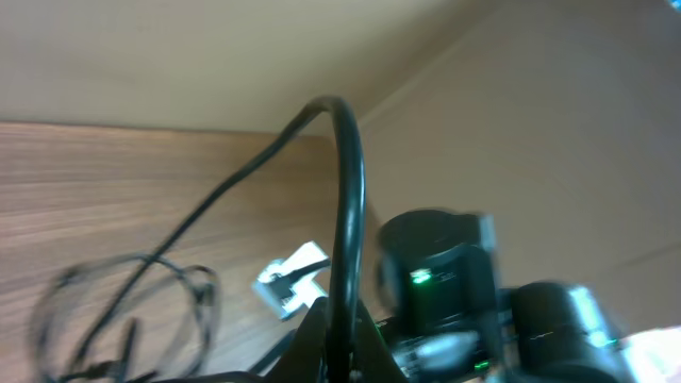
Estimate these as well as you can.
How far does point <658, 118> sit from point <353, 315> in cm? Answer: approximately 86.3 centimeters
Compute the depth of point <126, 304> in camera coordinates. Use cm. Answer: approximately 44.5 centimeters
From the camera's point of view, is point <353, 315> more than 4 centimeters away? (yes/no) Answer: yes
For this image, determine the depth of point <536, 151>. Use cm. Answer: approximately 77.9 centimeters
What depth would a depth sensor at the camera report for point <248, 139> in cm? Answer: approximately 78.3 centimeters
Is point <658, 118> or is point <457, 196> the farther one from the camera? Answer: point <457, 196>
